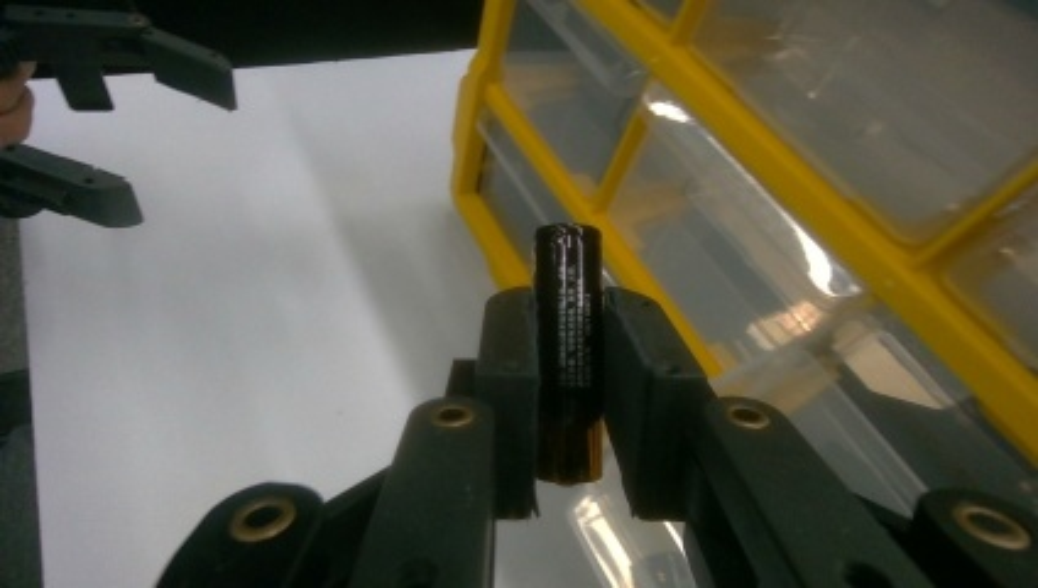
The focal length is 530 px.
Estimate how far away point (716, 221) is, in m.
0.223
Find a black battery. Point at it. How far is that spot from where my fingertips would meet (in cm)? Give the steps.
Where the fingertips would meet: pixel (560, 335), depth ≈ 11.2 cm
Black battery: pixel (566, 341), depth ≈ 9.2 cm
Ahead = object depth - fingertip depth = 9.2 - 11.2 = -2.0 cm
Right of the fingertips ≈ 0.0 cm
Down from the fingertips ≈ 0.0 cm
Distance = √(ahead² + right² + down²) = √((-2.0)² + 0.0² + 0.0²) = 2.0 cm
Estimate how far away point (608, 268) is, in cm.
28.1
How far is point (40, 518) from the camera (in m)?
0.253
